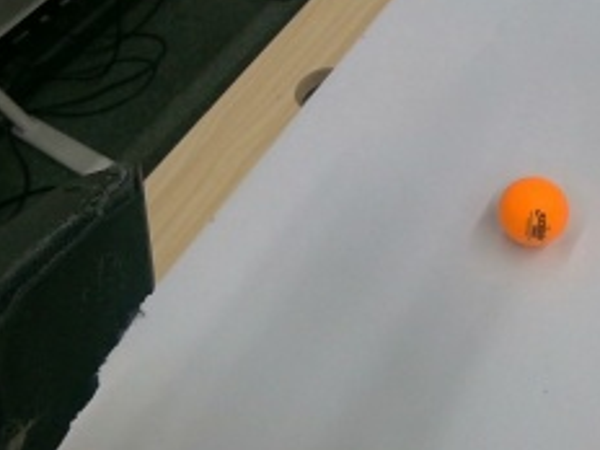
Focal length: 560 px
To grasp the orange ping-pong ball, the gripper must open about 0.037m.
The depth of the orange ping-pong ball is 0.317m.
